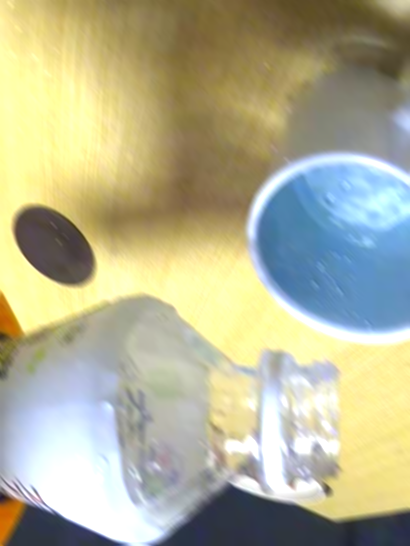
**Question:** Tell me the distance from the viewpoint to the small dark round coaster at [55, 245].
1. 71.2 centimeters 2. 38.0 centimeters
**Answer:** 2

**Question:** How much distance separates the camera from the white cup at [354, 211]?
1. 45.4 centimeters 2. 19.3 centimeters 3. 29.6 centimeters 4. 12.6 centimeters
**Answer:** 2

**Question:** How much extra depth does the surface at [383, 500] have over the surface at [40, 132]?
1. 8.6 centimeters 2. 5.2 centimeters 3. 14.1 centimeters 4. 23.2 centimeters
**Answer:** 4

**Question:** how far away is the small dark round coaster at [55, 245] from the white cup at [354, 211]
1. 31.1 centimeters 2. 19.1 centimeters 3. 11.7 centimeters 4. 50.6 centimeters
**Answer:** 1

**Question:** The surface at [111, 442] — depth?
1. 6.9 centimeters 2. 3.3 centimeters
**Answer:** 1

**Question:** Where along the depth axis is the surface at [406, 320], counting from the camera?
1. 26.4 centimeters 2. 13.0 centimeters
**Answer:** 2

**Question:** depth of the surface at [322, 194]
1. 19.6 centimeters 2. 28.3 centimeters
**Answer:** 1

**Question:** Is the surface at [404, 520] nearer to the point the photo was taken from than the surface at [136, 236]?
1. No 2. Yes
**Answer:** 1

